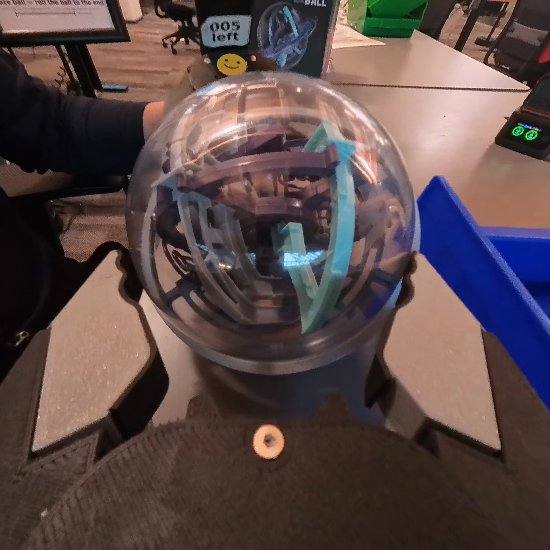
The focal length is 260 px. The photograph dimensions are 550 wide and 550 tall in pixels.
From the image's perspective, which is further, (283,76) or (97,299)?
(283,76)

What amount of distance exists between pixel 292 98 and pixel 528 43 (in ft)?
10.036

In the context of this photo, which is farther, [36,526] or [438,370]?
[438,370]

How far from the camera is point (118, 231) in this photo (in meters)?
1.282

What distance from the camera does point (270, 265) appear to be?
103 mm

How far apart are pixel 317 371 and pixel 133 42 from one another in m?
5.303

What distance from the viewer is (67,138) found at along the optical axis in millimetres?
320

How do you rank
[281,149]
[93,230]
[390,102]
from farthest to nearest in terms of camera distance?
[93,230]
[390,102]
[281,149]

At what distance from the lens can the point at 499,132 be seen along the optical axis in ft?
1.388

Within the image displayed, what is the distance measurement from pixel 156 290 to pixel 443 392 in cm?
10.5

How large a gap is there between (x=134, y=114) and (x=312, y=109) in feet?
1.019

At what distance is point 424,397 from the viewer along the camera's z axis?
64 millimetres

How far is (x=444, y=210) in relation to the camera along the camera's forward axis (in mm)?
163

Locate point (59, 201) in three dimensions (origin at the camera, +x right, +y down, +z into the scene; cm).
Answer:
(-120.9, -41.5, 139.3)

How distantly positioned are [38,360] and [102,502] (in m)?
0.046

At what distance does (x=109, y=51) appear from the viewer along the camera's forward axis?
3255 millimetres

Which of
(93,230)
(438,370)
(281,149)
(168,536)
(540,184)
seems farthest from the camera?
(93,230)

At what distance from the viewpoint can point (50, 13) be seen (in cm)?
48.1

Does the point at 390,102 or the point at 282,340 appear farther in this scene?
the point at 390,102

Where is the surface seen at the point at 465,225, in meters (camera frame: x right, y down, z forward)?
(0.105, -0.028, 0.145)

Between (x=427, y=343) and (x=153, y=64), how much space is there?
423.1 cm

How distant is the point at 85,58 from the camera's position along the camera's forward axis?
2.225 metres

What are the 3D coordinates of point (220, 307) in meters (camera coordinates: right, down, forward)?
(-0.023, 0.013, 0.107)
